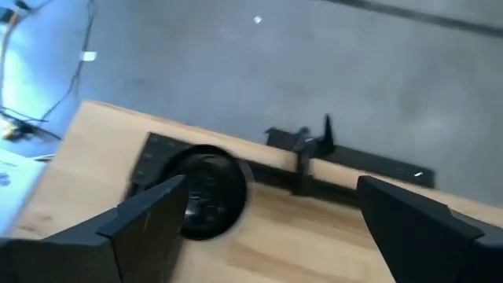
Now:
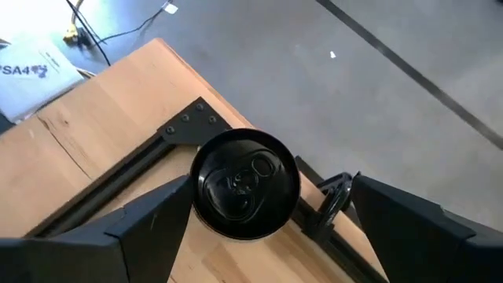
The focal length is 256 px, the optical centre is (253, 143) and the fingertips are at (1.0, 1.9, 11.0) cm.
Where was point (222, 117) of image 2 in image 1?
[177, 139]
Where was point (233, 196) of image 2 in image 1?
[200, 205]
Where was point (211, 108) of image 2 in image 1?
[163, 136]
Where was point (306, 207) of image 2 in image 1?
[285, 173]
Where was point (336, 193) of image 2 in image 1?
[303, 149]
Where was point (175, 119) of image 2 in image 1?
[140, 162]
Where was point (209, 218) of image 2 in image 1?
[196, 234]
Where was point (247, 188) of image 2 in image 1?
[206, 195]
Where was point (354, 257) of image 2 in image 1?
[343, 191]
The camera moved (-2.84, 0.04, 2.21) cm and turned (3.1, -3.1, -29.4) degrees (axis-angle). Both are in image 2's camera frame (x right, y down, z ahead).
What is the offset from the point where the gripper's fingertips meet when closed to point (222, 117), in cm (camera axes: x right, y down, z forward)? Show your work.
Match in image 1: (177, 139)
Lens distortion: small
Without the rotation = (177, 139) rotated by (-3.1, 3.1, 29.4) degrees = (200, 119)
Disparity in x = 200 − 222 = -22 px
Pixels from centre = 200 − 253 = -53 px
Depth = (focal length × move right − pixels from centre × move ahead) / disparity = (256 × (-2.84) − (-53) × 2.21) / (-22) = (-727.04 − (-117.13)) / (-22) = -609.91 / (-22) = 27.7 cm
Right of the camera = (x − centre x) × depth / focal length = (222 − 253) × 27.7 / 256 = -3.4 cm
Down from the camera = (y − centre y) × depth / focal length = (117 − 143) × 27.7 / 256 = -2.8 cm
From the fingertips = (right, down, depth) − fingertips = (-3.4, -2.8, 27.7) − (1.0, 1.9, 11.0) = (-4.4, -4.7, 16.7) cm
Would closing now pinch that exact spot? no
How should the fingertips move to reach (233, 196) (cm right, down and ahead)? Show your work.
Match in image 1: (200, 205)
Lens distortion: small
Without the rotation = (200, 205) rotated by (-3.1, 3.1, 29.4) degrees = (186, 188)
Disparity in x = 186 − 233 = -47 px
Pixels from centre = 186 − 253 = -67 px
Depth = (focal length × move right − pixels from centre × move ahead) / disparity = (256 × (-2.84) − (-67) × 2.21) / (-47) = (-727.04 − (-148.07)) / (-47) = -578.97 / (-47) = 12.3 cm
Right of the camera = (x − centre x) × depth / focal length = (233 − 253) × 12.3 / 256 = -1.0 cm
Down from the camera = (y − centre y) × depth / focal length = (196 − 143) × 12.3 / 256 = 2.5 cm
From the fingertips = (right, down, depth) − fingertips = (-1.0, 2.5, 12.3) − (1.0, 1.9, 11.0) = (-2.0, 0.6, 1.3) cm
Would closing now pinch that exact spot? maybe
